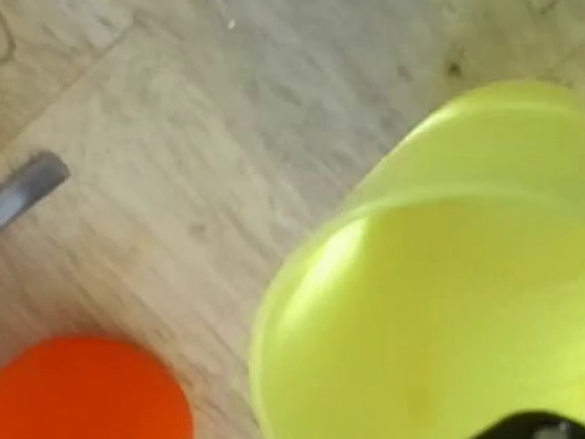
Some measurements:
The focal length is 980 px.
Question: Is the yellow cup @ (x=463, y=337) or the surface at (x=285, y=431) the nearer one?
Answer: surface at (x=285, y=431)

Question: Distance of the surface at (x=396, y=281) relative to the yellow cup @ (x=463, y=337) in centimeters? Leave out the unit.
Answer: 2.0

Question: how far the surface at (x=83, y=20) from the surface at (x=189, y=363)
[centimeters] Leave out the unit.
Answer: 10.2

